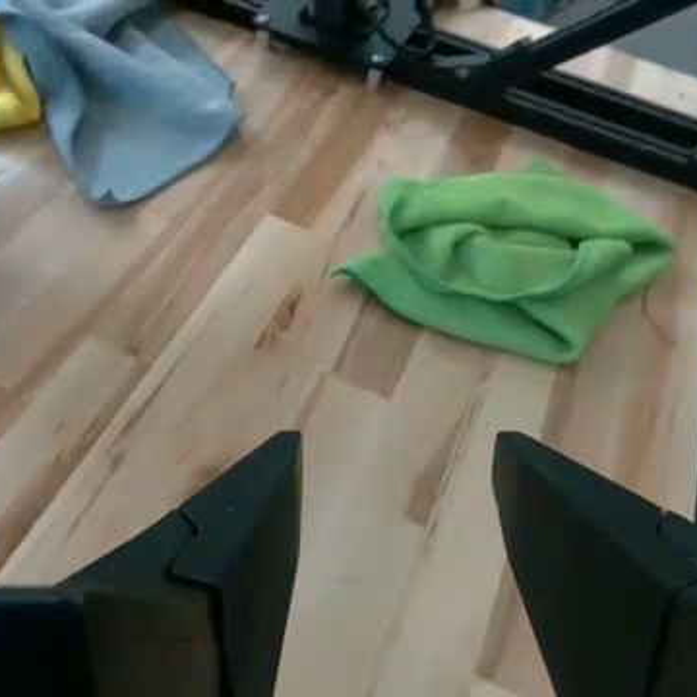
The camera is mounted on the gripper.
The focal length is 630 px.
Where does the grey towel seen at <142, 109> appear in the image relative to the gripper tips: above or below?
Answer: above
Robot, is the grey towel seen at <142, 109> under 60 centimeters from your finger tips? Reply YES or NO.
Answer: YES
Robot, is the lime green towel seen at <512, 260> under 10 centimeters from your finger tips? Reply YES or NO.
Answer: NO
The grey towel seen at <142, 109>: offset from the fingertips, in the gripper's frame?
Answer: left by 16.8 centimeters, up by 6.8 centimeters and forward by 40.3 centimeters
